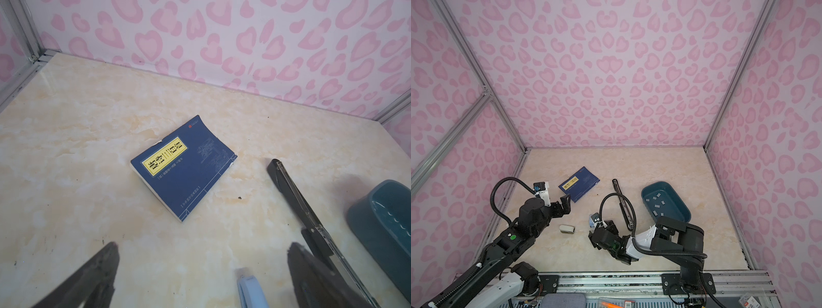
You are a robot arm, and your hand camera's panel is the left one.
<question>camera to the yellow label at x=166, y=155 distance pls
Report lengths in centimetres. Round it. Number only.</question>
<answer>32</answer>
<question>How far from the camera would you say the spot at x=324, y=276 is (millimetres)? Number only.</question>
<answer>69</answer>
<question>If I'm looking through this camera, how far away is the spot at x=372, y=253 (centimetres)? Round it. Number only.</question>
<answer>33</answer>
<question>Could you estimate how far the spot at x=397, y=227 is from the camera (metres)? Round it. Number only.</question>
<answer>0.39</answer>
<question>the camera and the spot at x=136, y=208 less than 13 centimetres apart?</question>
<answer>no</answer>
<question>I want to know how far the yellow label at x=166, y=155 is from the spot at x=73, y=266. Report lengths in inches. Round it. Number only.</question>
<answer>8</answer>
